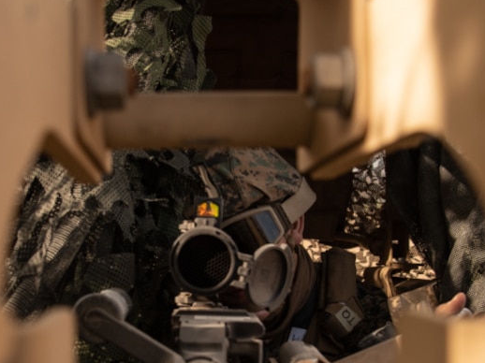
Input: From this vantage point, how far off is the scope lens at (x=204, y=262) (cm)?
Output: 63.0 centimetres
Input: Give me the range from the camera to the tinted goggle lens at (x=255, y=229). In cm, please.
Output: 95.8 centimetres
Input: Give me the depth of the camouflage helmet cover. In cm, please.
Output: 97.6 centimetres
Input: I need the actual distance from the camouflage helmet cover at (x=254, y=179) to the tinted goggle lens at (x=255, y=229), not the on-screen one. In cm, please.
Output: 6.6 centimetres
Input: depth of the point at (x=259, y=79)
In cm, please.
Output: 121.0 centimetres
